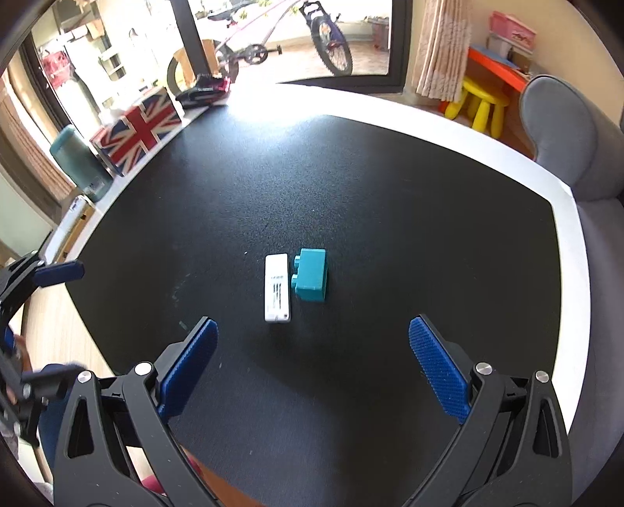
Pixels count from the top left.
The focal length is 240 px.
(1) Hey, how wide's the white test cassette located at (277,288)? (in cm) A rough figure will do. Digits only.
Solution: 2
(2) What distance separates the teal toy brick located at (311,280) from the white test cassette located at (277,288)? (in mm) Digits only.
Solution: 37
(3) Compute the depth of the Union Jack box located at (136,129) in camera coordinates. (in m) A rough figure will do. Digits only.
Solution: 0.30
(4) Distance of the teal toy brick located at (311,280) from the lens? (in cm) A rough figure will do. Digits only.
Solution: 17
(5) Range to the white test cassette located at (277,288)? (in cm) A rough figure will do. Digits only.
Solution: 19
